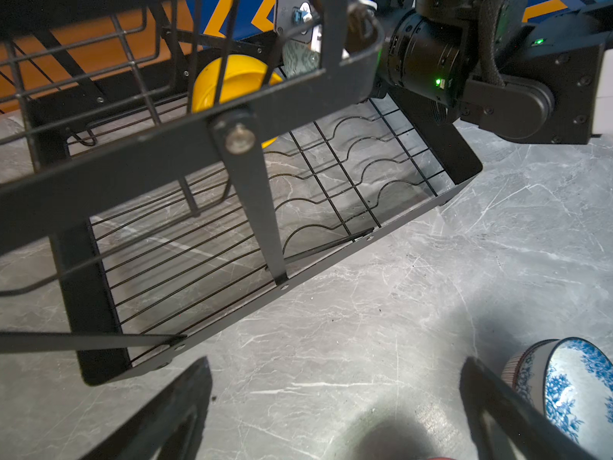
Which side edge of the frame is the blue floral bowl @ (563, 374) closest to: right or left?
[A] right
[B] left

A

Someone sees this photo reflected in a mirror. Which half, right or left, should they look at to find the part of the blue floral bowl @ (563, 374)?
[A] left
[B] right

A

